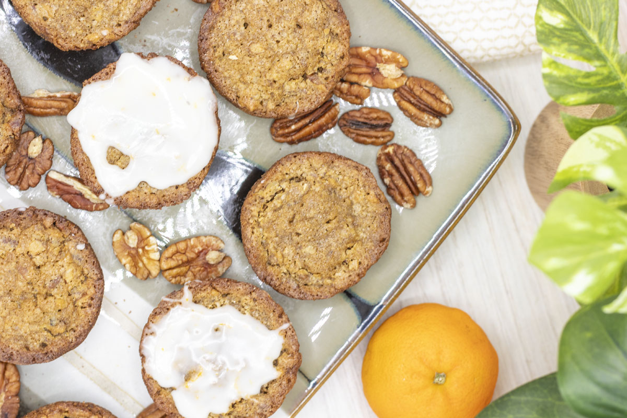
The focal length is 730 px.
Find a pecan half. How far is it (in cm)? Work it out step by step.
Location: (194, 259)
Endpoints: (161, 266), (228, 255)
Apparent size = sqrt((228 - 161)^2 + (266 - 255)^2) = 68 px
Real size: about 3.1 cm
Depth = focal length * real size / apparent size = 730 * 3.1 / 68 = 33.3 cm
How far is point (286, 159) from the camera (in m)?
0.34
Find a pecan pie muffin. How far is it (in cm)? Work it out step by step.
Location: (157, 142)
Endpoints: (91, 188), (209, 85)
Apparent size = sqrt((209 - 91)^2 + (188 - 85)^2) = 157 px
Real size: about 7.0 cm
Depth = focal length * real size / apparent size = 730 * 7.0 / 157 = 32.5 cm
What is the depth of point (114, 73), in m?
0.32
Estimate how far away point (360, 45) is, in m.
0.34
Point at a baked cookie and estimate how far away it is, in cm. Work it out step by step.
Location: (145, 132)
Endpoints: (103, 197), (188, 67)
Apparent size = sqrt((188 - 103)^2 + (197 - 67)^2) = 155 px
Real size: about 6.9 cm
Depth = focal length * real size / apparent size = 730 * 6.9 / 155 = 32.5 cm
